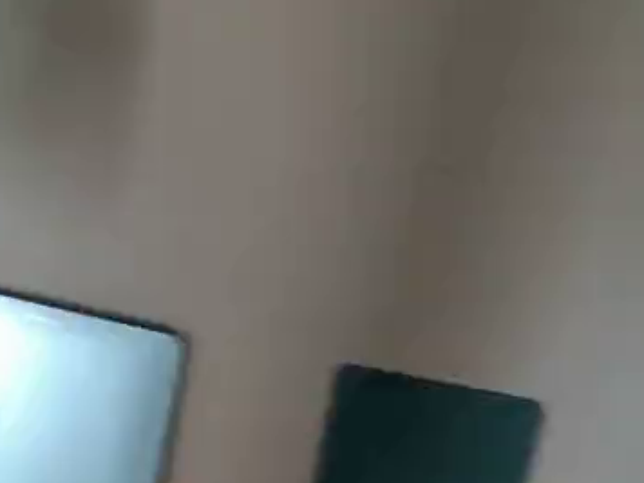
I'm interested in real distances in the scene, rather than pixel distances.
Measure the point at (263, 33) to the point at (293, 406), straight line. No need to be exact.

The distance is about 0.28 meters.

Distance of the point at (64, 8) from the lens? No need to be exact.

Its depth is about 0.53 meters.

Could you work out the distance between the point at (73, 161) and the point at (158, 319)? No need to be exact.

The distance is about 0.14 meters.

